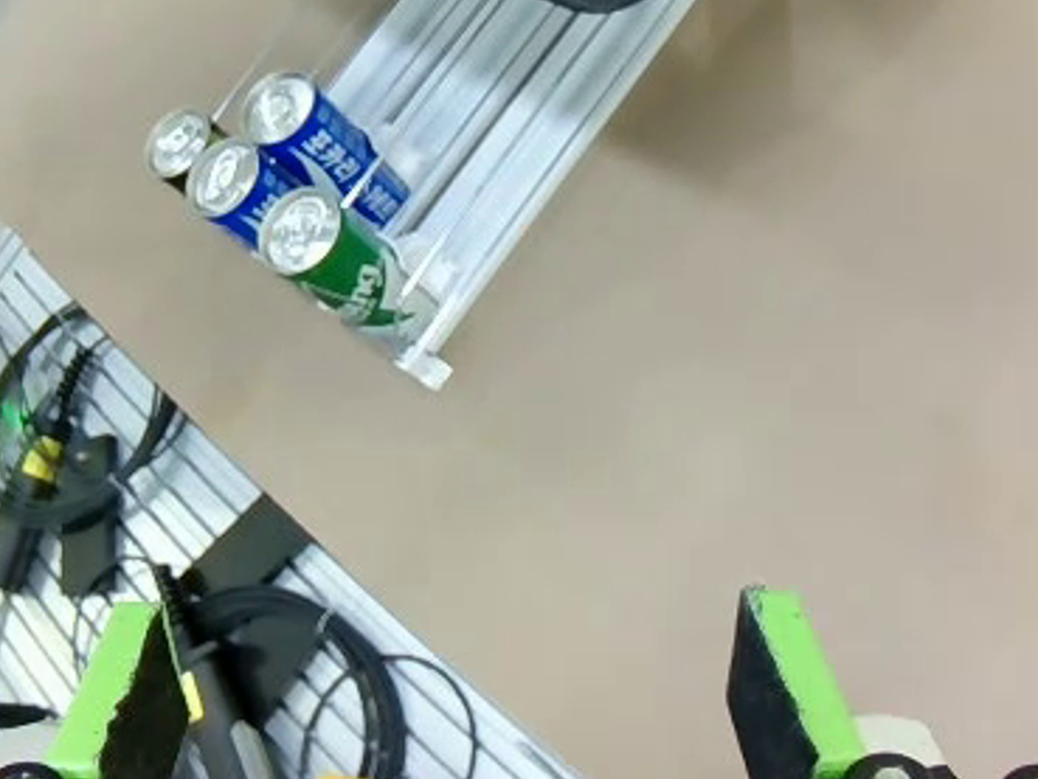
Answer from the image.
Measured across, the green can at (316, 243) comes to 49 mm.
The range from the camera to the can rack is 716 mm.
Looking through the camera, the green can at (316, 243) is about 546 mm away.
